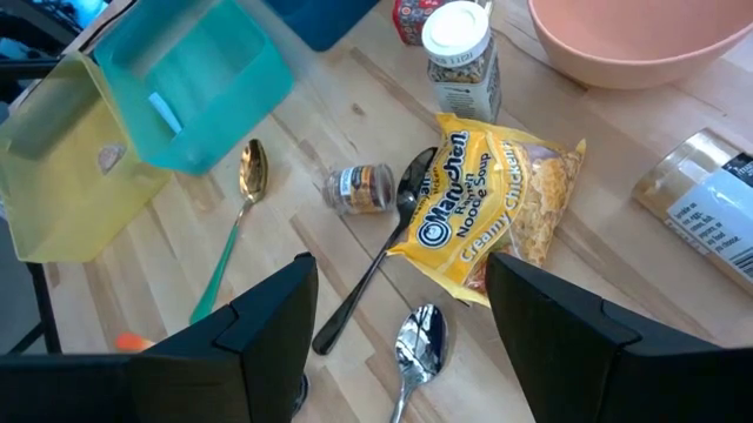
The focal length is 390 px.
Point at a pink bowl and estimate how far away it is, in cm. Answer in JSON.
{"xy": [626, 45], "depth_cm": 30.8}
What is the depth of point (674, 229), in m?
0.24
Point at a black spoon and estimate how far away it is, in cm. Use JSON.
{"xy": [408, 188], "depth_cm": 32.2}
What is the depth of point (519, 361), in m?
0.09
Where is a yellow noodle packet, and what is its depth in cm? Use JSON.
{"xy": [500, 178], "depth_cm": 26.0}
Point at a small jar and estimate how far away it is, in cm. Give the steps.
Pixel: (359, 187)
Endpoints: (322, 192), (393, 187)
Size in pixels = √((393 − 322)² + (192 − 187)²) = 71 px
True size ≈ 6.2 cm
Distance from the camera = focal length × true size / size in pixels = 390 × 6.2 / 71 = 34.1 cm
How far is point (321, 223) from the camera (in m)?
0.37
